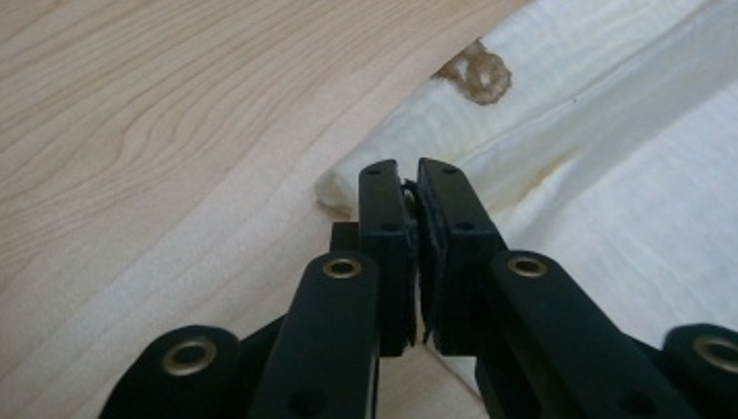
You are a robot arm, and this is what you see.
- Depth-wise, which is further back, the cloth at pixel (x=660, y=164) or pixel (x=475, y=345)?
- The cloth at pixel (x=660, y=164) is deeper.
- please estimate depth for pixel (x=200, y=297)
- Close to 12.9 centimeters.
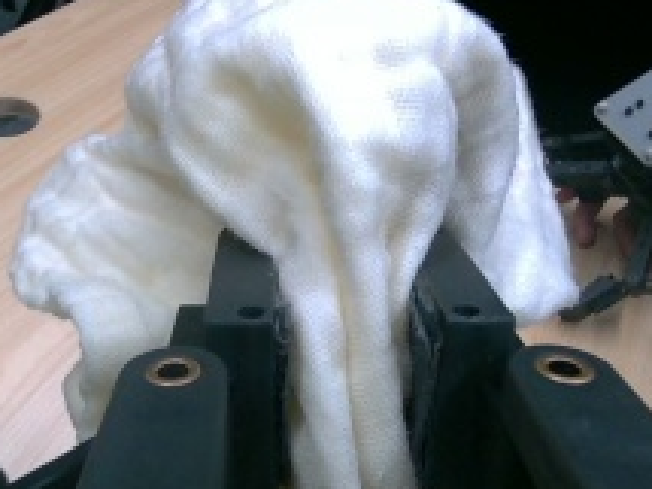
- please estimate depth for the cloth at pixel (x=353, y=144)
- Close to 8.9 centimeters.
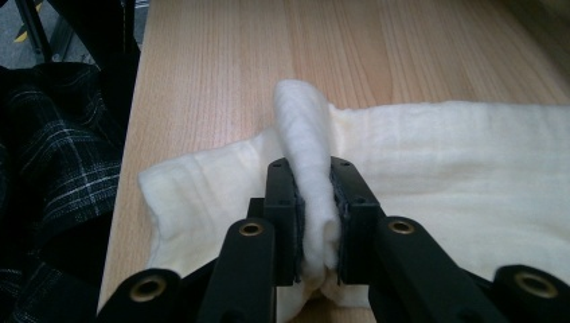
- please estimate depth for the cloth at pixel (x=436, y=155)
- Close to 11.7 centimeters.
